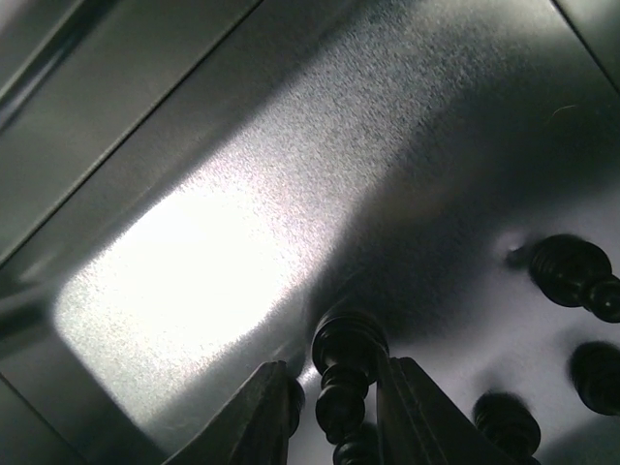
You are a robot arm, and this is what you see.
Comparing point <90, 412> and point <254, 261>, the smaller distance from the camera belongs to point <254, 261>.
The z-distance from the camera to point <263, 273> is 113 mm.
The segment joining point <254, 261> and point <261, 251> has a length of 3 mm.
